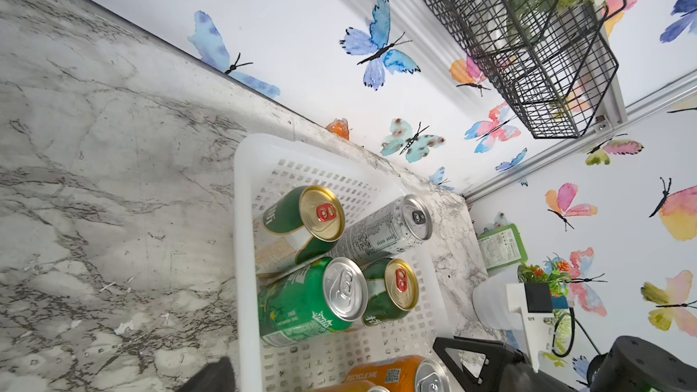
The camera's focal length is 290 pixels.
### Is the white basket at 277,165 further left than the gripper is? Yes or no?
yes

### The silver can at 395,228 is to the right of the end effector, true? Yes or no?
yes

### Along the gripper's pointing direction, how far is the fingertip plane from the silver can at 395,228? Use cm.
22.0

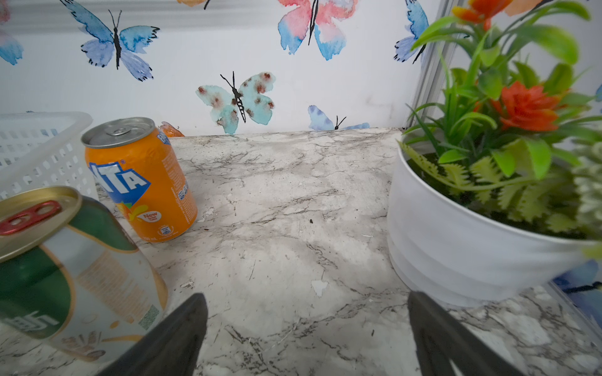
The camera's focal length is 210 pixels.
### Is the can at 84,290 further left than the gripper is? Yes or no?
yes

### The basket at 57,169 is to the right of the end effector, true? Yes or no?
no

### Along the gripper's pointing direction, how far is the fingertip plane from the basket at 57,169? Use cm.
12.4

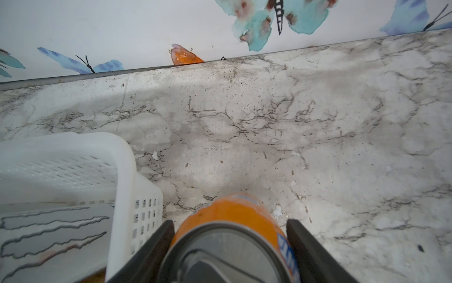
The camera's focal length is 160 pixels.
### Is the white basket at 74,169 further left than the gripper is? Yes or no?
yes

### Along the gripper's pointing direction, how far is the fingertip plane from the white basket at 74,169? Use cm.
6.7

